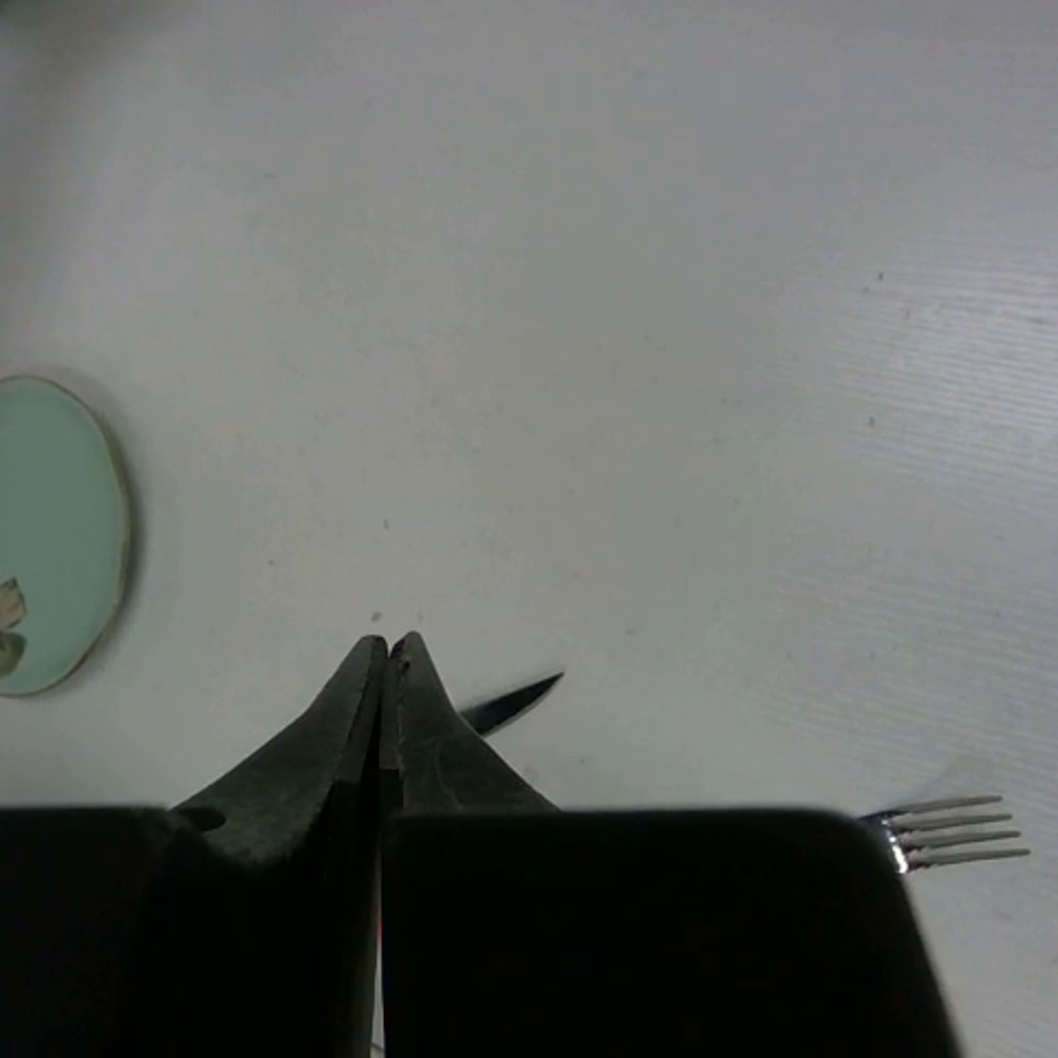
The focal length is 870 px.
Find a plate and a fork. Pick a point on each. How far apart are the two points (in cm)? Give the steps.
Plate: pixel (18, 508), depth ~ 55.9 cm
Fork: pixel (926, 832), depth ~ 33.3 cm
Difference in the image plane ~ 47.4 cm
Depth difference = 55.9 - 33.3 = 22.6 cm
Distance = sqrt(difference in the image plane**2 + depth difference**2) = sqrt(47.4**2 + 22.6**2) = 52.5 cm
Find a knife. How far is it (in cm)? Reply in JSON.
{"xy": [499, 710], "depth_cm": 41.2}
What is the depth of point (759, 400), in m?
0.37
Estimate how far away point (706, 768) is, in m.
0.37
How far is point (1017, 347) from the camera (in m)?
0.33
